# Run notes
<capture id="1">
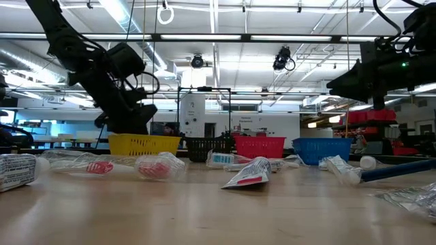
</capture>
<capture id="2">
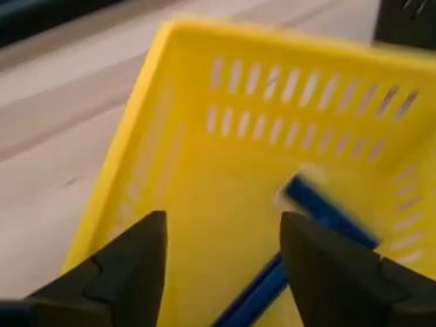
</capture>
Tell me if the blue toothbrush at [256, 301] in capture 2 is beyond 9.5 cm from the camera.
Yep
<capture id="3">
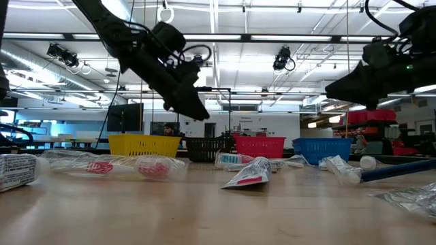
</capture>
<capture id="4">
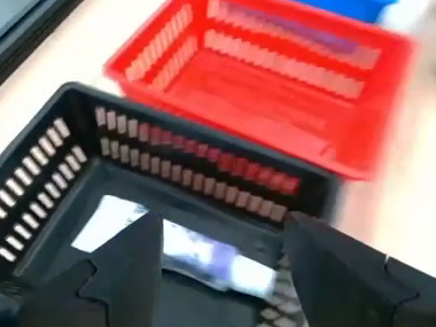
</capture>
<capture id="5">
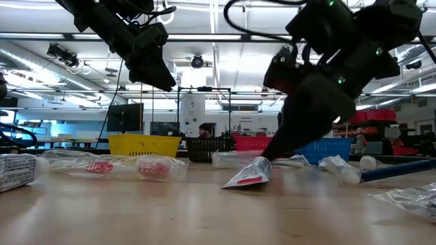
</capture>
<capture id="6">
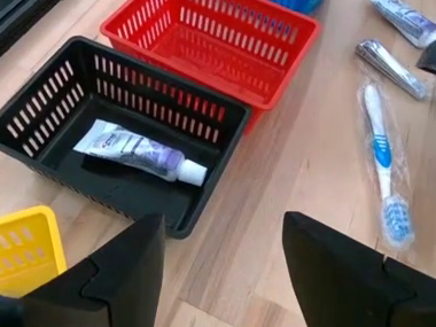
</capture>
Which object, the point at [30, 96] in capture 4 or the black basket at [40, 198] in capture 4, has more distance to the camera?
The point at [30, 96] in capture 4
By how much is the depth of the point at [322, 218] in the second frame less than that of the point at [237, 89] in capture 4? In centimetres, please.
11.8 cm
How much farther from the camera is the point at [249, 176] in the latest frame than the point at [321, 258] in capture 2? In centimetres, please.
22.1 cm
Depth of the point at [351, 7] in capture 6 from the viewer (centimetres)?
42.8 cm
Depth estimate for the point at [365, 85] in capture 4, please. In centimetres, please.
25.0 cm
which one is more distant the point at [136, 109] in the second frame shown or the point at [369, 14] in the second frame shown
The point at [369, 14] in the second frame shown
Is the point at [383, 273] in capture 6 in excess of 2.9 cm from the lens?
Yep
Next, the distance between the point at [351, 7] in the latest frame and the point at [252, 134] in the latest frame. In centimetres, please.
21.9 cm
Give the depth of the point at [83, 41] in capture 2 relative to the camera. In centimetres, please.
20.3 cm
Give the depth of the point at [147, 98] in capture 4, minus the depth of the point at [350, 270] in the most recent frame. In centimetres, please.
12.6 cm
